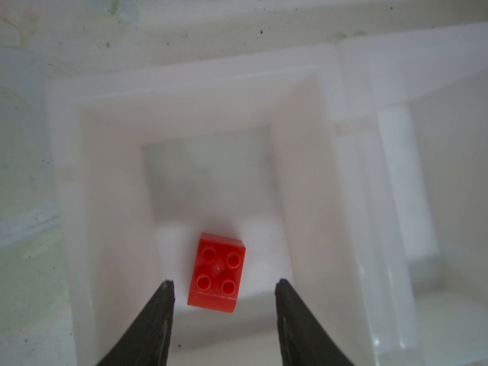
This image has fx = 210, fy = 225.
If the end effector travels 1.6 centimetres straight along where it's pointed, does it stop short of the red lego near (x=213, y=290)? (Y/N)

Y

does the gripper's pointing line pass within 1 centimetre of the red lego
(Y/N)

N

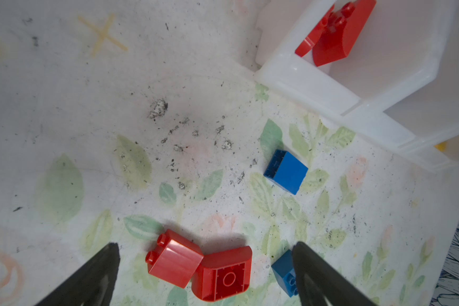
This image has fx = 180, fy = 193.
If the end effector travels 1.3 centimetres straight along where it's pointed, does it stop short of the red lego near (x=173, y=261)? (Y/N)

Y

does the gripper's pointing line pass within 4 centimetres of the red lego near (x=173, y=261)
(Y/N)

N

